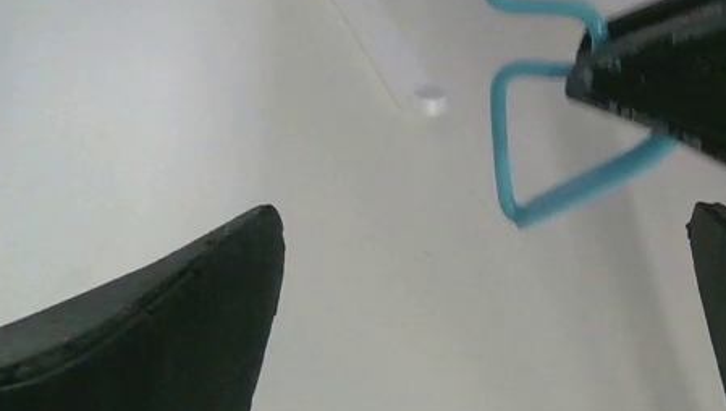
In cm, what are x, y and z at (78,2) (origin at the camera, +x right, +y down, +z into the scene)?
(-16.6, -12.1, 43.8)

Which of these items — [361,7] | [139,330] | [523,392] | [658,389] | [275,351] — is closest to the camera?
[139,330]

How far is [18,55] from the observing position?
405mm

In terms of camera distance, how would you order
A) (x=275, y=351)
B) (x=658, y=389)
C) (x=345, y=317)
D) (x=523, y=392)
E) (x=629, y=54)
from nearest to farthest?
(x=629, y=54) < (x=275, y=351) < (x=345, y=317) < (x=523, y=392) < (x=658, y=389)

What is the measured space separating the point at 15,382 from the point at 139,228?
0.34m

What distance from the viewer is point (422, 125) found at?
56.9cm

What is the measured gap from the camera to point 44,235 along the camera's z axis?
1.243 ft

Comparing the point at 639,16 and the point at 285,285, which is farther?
the point at 285,285

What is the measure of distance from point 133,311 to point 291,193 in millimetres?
373

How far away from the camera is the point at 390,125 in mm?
548

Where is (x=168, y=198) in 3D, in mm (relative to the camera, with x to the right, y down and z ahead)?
(-107, -6, 423)

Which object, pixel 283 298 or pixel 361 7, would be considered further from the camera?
pixel 361 7

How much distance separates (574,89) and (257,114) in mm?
336

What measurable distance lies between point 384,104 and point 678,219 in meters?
0.41

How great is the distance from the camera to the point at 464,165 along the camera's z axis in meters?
0.58

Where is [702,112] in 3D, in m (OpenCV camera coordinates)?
(0.083, -0.022, 0.159)

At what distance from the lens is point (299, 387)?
42.2 centimetres

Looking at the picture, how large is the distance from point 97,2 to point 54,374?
410 mm

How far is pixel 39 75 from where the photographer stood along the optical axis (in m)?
0.41

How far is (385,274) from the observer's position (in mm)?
488

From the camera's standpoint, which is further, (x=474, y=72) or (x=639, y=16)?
(x=474, y=72)

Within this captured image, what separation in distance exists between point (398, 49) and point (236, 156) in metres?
0.18

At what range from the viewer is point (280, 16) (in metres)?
0.53
